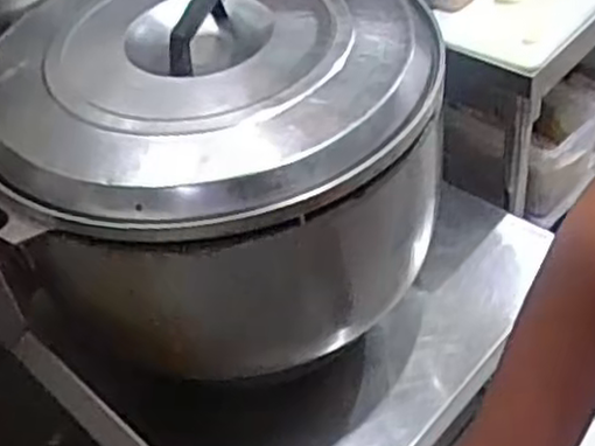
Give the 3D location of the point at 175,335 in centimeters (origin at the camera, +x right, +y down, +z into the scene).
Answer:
(-13.0, 12.0, 91.2)

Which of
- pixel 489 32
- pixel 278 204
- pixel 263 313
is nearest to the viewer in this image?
pixel 278 204

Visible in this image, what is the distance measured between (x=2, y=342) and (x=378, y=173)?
40.7 cm

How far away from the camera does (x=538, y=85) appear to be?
3.812ft

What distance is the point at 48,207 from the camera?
0.80m

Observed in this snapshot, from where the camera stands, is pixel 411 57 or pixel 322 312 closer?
pixel 411 57

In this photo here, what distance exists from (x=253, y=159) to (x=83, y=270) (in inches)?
8.18

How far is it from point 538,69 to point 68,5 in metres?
0.63

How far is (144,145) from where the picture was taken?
816 millimetres

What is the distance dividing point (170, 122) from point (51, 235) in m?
0.15

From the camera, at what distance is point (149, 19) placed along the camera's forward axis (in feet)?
3.05

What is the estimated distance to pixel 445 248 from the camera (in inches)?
48.42

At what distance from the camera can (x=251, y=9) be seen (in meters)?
0.95

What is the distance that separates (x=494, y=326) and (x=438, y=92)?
1.437ft

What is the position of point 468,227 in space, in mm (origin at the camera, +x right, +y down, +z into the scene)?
(258, 6, 1253)

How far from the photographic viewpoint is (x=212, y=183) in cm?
76.7

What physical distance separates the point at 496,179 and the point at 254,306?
27.61 inches

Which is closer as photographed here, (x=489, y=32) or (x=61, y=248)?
(x=61, y=248)

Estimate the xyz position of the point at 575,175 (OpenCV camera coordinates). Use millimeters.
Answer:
(452, -77, 1334)

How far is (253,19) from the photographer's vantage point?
939 mm

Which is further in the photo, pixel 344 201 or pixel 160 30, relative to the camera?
pixel 160 30

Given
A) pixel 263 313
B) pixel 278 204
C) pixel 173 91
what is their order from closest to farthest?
1. pixel 278 204
2. pixel 173 91
3. pixel 263 313

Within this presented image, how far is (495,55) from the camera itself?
1.13 metres
